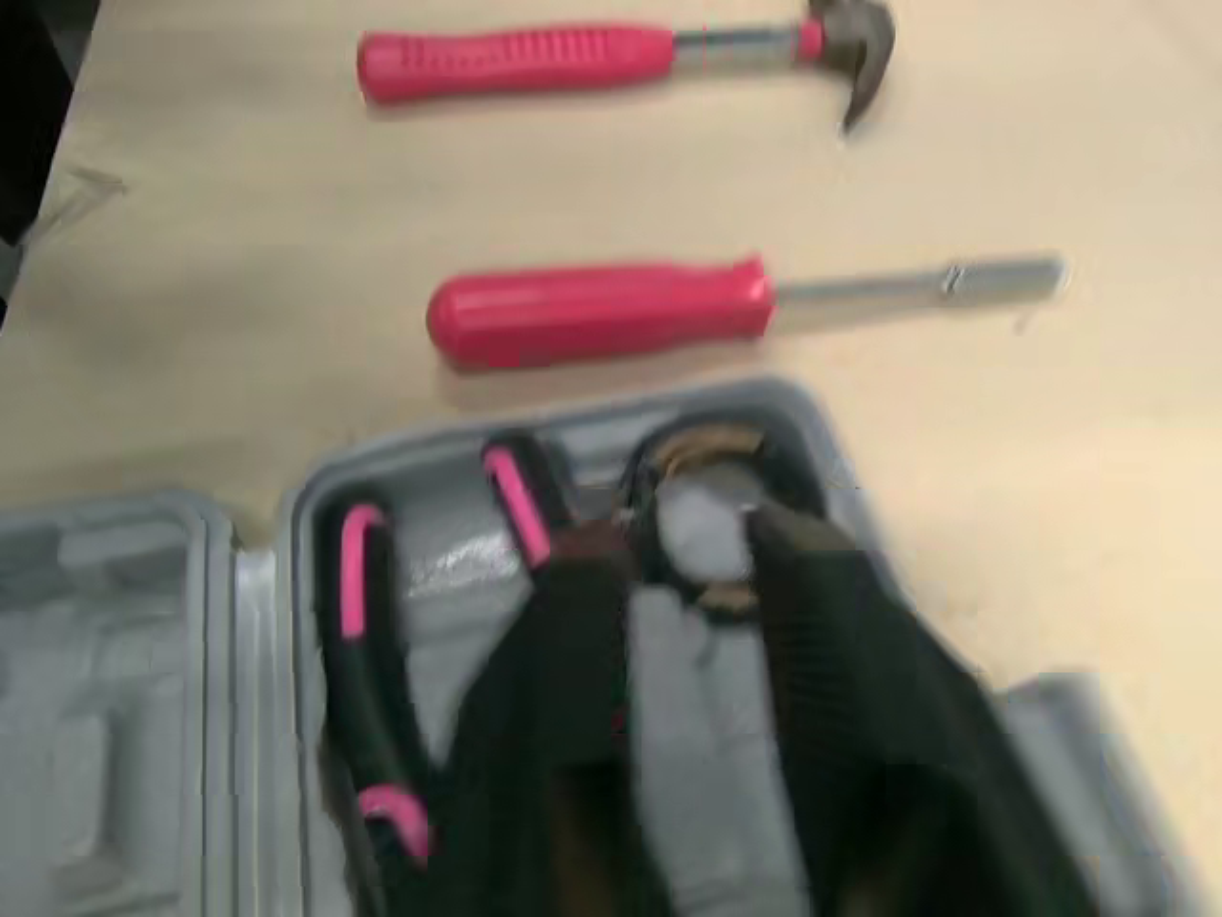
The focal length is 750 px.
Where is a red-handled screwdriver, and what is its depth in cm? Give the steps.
Location: (846, 37)
Opposite edges: (358, 64), (884, 64)
Size in pixels = 884 - 358 = 526 px
Real size ≈ 18.3 cm
Distance = focal length * real size / size in pixels = 750 * 18.3 / 526 = 26.1 cm
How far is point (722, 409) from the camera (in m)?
0.182
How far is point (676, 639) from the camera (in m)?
0.162
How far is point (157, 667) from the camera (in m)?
0.156
